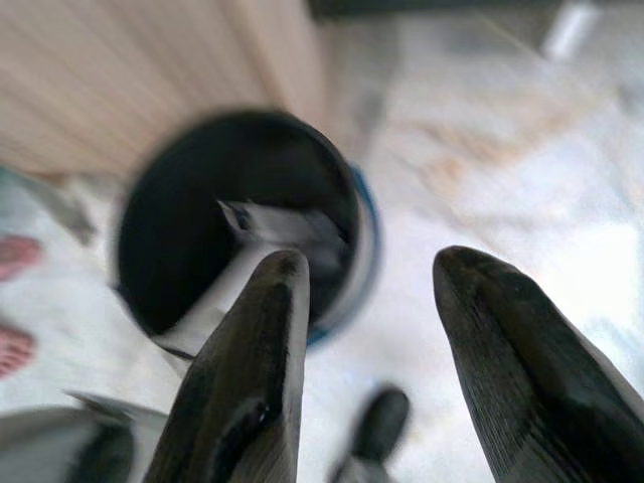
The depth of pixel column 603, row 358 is 6.0 cm.
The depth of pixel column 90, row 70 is 42.1 cm.
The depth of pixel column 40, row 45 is 38.1 cm.
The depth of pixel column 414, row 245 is 68.4 cm.
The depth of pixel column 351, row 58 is 82.6 cm.
